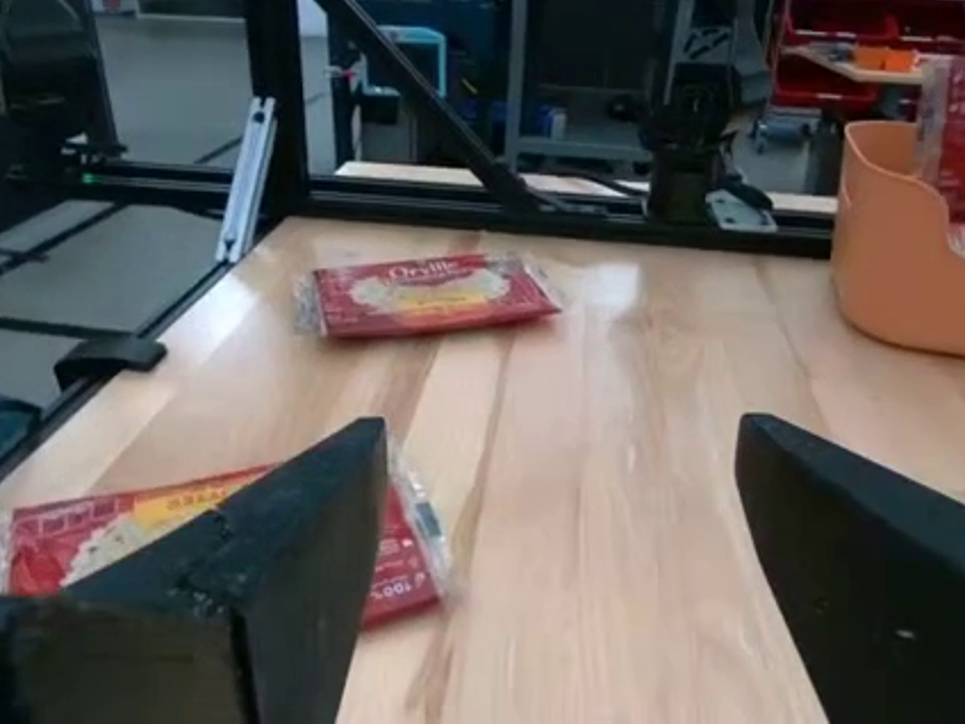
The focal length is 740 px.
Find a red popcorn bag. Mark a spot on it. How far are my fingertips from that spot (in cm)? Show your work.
Where the fingertips would meet: pixel (560, 443), depth ≈ 10.9 cm
Red popcorn bag: pixel (472, 290), depth ≈ 51.2 cm
Ahead = object depth − fingertip depth = 51.2 − 10.9 = 40.3 cm
Right of the fingertips ≈ -2.2 cm
Down from the fingertips ≈ -3.7 cm
Total distance = √(ahead² + right² + down²) = √(40.3² + (-2.2)² + (-3.7)²) = 40.5 cm
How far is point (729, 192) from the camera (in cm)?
67.3
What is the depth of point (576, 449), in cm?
38.5
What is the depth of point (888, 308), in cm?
48.3
